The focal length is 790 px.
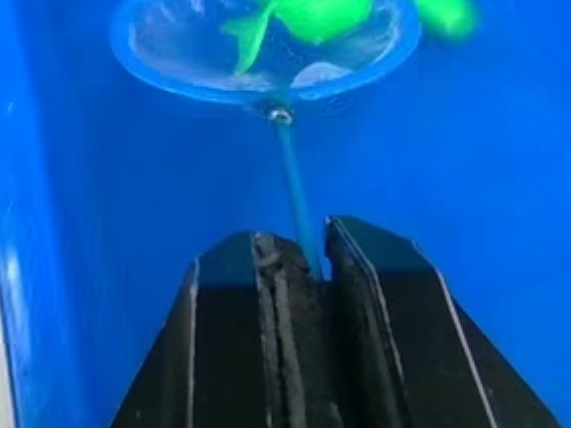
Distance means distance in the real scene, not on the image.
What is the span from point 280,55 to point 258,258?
12.0cm

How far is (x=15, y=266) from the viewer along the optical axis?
121mm

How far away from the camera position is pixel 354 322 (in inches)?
2.83

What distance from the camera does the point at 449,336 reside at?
2.70 inches

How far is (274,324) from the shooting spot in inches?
2.79

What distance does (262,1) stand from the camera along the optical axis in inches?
7.61

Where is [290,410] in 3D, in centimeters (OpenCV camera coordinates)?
(0.0, 1.6, 6.4)

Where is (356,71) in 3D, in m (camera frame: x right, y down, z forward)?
(0.016, -0.033, 0.184)

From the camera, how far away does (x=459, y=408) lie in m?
0.06

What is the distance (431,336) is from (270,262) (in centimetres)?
2.0

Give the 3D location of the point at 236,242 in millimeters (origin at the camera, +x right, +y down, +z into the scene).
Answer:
(-5, 3, 84)

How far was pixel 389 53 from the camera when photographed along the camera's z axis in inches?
7.38

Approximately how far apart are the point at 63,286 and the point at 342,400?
0.215ft

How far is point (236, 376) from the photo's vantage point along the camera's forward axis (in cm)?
6.5

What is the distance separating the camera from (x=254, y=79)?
0.19m
